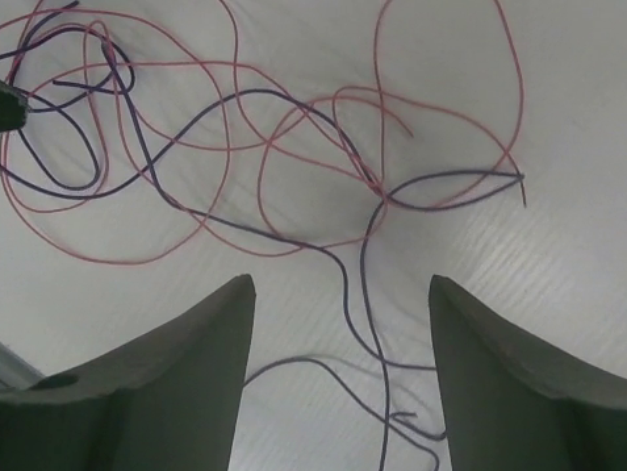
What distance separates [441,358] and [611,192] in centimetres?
15.1

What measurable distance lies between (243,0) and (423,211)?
134mm

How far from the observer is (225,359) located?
0.383 ft

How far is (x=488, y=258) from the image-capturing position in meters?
0.243

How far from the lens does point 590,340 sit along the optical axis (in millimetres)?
240

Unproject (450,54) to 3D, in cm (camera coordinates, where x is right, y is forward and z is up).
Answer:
(6.4, 23.4, 8.5)

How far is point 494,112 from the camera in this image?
0.234 meters

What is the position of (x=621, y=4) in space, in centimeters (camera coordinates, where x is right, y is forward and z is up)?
(13.8, 21.9, 10.4)

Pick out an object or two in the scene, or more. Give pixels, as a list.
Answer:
- purple strand (370, 225)

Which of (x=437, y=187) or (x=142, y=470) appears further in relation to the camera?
(x=437, y=187)

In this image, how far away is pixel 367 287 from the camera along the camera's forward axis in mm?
255

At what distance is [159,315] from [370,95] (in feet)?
0.518

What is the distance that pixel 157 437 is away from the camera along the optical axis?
0.252 ft

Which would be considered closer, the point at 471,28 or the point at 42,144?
the point at 471,28

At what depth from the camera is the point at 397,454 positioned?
264 mm

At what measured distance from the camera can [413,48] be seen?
23.6 cm

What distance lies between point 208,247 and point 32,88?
0.404 feet
